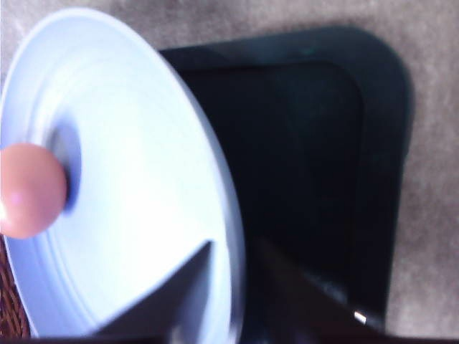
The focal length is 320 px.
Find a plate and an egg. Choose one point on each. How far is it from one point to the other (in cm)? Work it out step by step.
Plate: at (144, 180), depth ≈ 15.3 cm
Egg: at (29, 189), depth ≈ 17.9 cm
Offset across the image ≈ 7.1 cm
Depth offset = 17.9 - 15.3 = 2.6 cm
Distance = sqrt(offset across the image^2 + depth offset^2) = sqrt(7.1^2 + 2.6^2) = 7.6 cm
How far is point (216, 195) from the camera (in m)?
0.099
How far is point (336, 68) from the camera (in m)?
0.099
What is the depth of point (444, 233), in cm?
9.5
